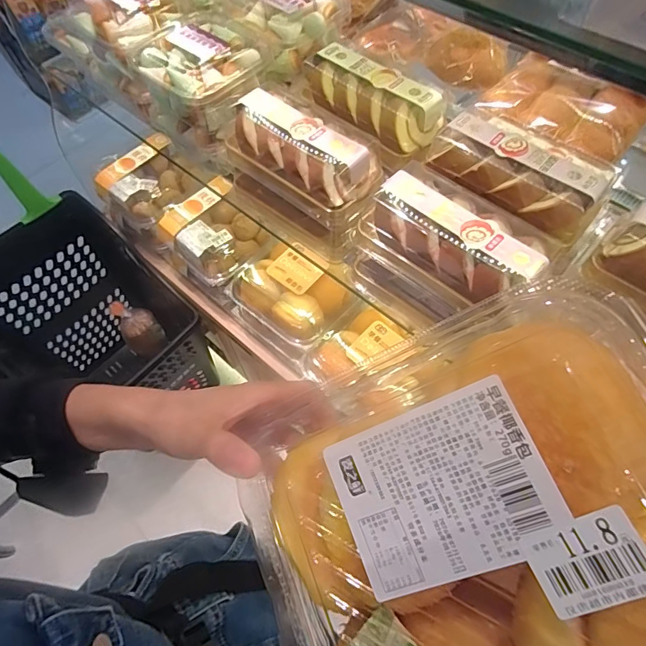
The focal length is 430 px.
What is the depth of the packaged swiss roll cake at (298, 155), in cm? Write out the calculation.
Edge pixels: (235, 104), (373, 186)
Physical span ≈ 19.5 cm
Span in the image = √((373 − 235)² + (186 − 104)²) = 161 px
Depth = focal length × physical span ÷ span in the image = 430 × 19.5 ÷ 161 = 52.1 cm
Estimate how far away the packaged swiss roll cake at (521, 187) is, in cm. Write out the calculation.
Edge pixels: (447, 125), (597, 212)
Physical span ≈ 19.6 cm
Span in the image = √((597 − 447)² + (212 − 125)²) = 173 px
Depth = focal length × physical span ÷ span in the image = 430 × 19.6 ÷ 173 = 48.7 cm
